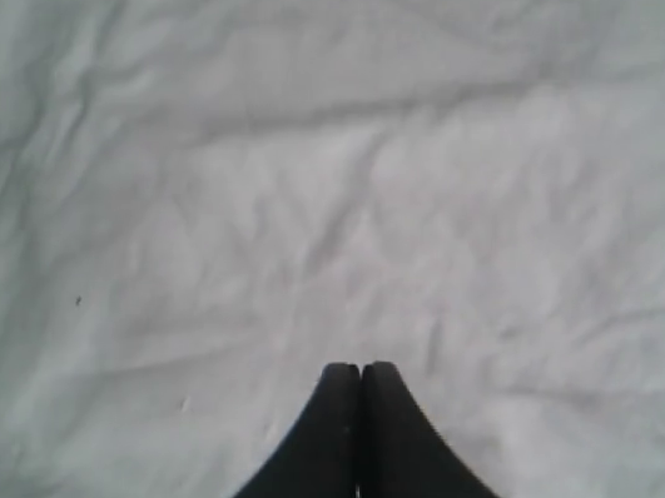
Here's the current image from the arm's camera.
Does the point at (551, 142) lie farther from the camera than the point at (291, 488)? Answer yes or no. Yes
Do you think the point at (113, 497) or the point at (28, 103) is closer to the camera? point at (113, 497)
Does the gap between the lens and the point at (345, 149) exceed 14 cm? Answer yes or no. Yes
From this vantage point, how far off is the point at (33, 482)? (Unit: cm) 22.8
